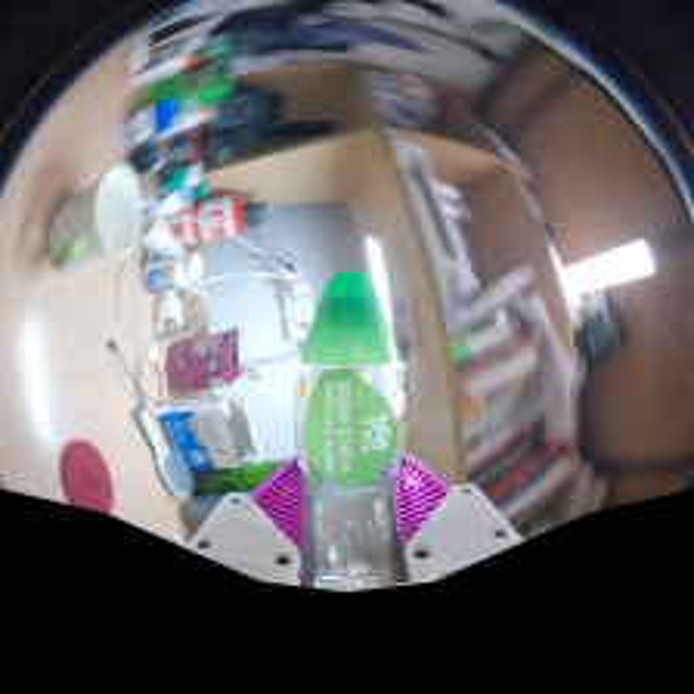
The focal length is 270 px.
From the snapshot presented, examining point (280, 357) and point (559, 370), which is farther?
point (280, 357)

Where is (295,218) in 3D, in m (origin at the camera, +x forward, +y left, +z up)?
(0.692, 0.144, 0.357)

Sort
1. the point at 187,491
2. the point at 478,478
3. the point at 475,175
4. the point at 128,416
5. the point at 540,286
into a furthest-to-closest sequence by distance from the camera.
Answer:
the point at 475,175
the point at 540,286
the point at 478,478
the point at 187,491
the point at 128,416

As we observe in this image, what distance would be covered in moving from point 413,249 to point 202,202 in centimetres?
44.4

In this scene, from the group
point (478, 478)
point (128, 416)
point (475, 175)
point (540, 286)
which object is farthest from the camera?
point (475, 175)

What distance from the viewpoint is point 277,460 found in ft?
1.562

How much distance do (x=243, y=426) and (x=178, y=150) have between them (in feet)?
1.752

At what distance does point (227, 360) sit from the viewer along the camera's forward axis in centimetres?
44.4

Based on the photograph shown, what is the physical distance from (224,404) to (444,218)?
1.375ft

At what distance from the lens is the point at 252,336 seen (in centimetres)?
66.3

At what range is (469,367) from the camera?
1.311 ft

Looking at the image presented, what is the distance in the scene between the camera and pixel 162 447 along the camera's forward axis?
0.338 m

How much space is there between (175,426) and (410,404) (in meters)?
0.412

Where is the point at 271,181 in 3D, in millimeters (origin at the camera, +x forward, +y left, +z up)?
(497, 167, 360)

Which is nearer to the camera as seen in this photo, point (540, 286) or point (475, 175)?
point (540, 286)

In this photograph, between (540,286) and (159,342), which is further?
(540,286)

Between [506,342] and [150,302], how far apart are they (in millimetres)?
647

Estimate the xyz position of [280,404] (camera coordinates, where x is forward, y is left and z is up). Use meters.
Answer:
(0.654, 0.167, -0.146)

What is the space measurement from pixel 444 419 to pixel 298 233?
591 millimetres

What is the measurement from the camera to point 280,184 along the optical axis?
51.6 centimetres

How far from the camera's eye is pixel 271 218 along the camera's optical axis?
26.66 inches

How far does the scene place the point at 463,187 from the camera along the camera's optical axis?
57.7cm

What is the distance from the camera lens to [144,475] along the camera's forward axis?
265 mm
